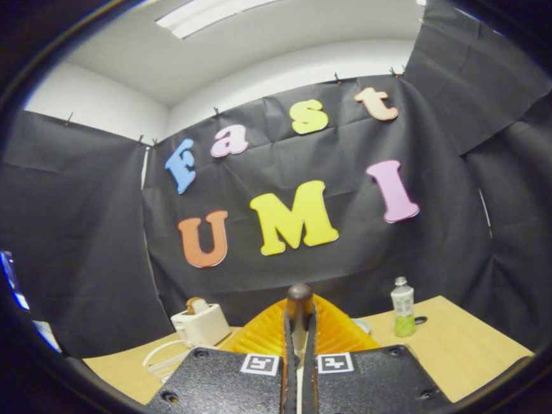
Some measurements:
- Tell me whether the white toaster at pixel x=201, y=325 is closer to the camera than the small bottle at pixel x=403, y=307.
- no
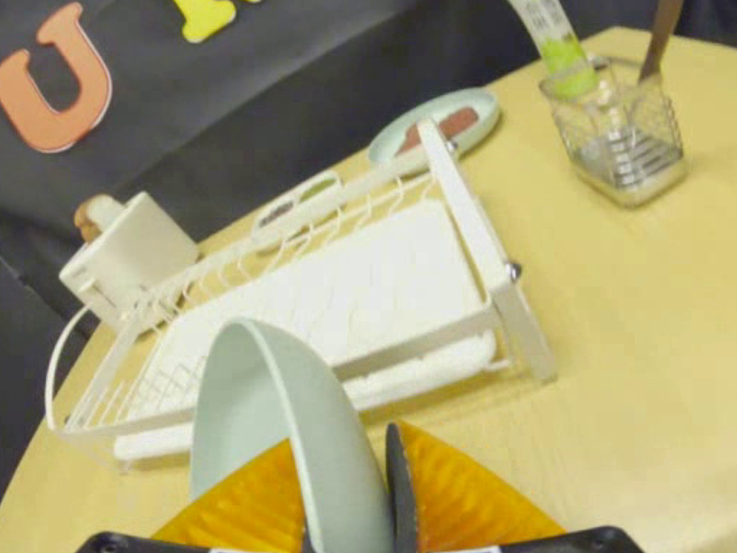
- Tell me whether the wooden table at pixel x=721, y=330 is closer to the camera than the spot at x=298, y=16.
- yes
